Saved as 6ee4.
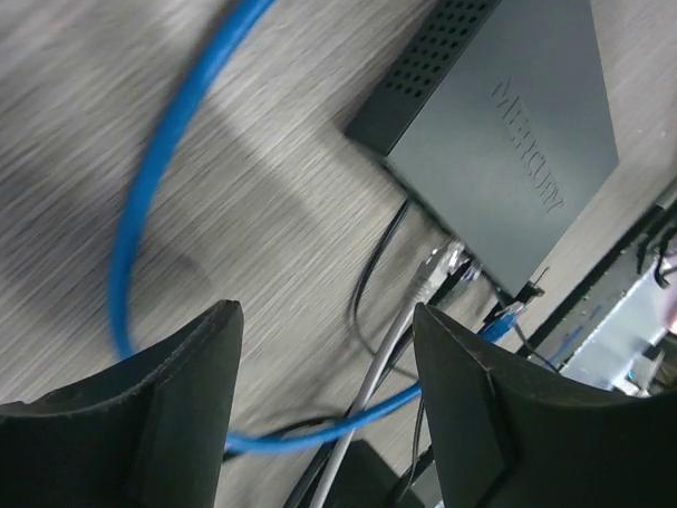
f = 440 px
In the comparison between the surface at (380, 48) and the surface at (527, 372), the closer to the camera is the surface at (527, 372).
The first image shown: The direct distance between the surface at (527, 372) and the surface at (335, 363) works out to 6.0 inches.
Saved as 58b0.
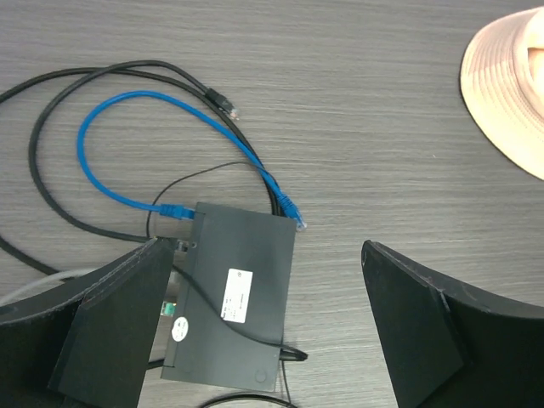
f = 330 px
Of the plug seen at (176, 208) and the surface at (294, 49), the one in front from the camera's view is the plug seen at (176, 208).
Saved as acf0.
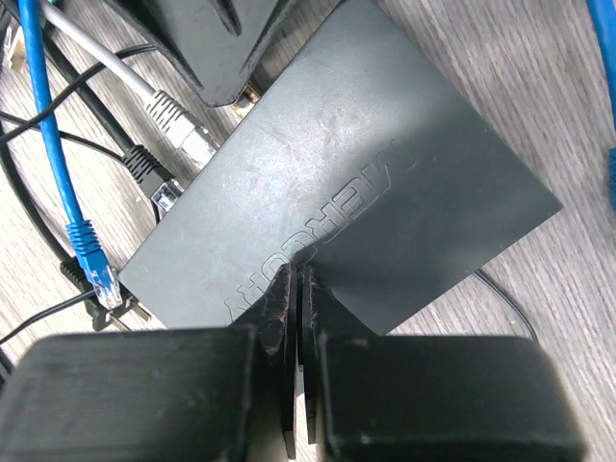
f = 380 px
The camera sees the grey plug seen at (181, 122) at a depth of 6.0 inches.
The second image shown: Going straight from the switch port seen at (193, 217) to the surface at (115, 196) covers 3.1 inches.
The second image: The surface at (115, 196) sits 12.8 inches from the camera.
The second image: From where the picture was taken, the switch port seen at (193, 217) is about 12.9 inches away.
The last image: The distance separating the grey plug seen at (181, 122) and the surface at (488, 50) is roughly 4.7 inches.
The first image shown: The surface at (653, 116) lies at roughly 12.9 inches from the camera.
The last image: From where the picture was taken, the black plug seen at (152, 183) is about 6.5 inches away.
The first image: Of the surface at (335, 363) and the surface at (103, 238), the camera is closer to the surface at (103, 238).
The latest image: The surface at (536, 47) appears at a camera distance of 5.2 inches.
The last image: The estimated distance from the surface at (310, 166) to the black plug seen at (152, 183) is 3.0 inches.
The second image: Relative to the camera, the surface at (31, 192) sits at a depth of 13.0 inches.
